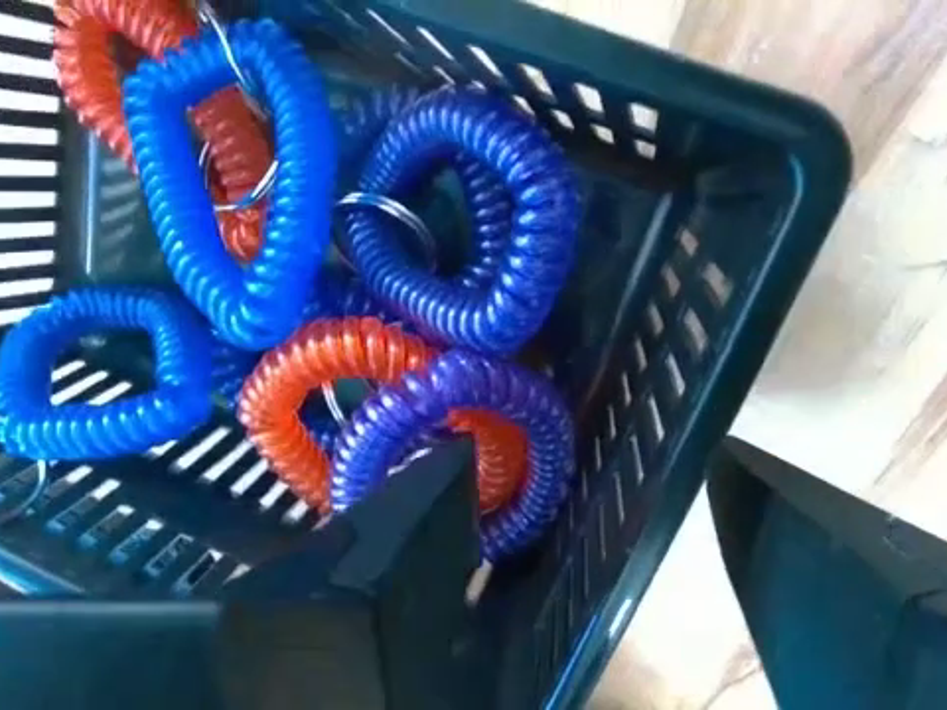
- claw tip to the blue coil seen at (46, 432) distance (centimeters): 10.6
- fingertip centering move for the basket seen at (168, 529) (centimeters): 8.2 to the left, 2.0 down
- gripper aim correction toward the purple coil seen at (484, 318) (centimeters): 1.7 to the left, 2.9 up
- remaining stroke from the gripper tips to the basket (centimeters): 1.1
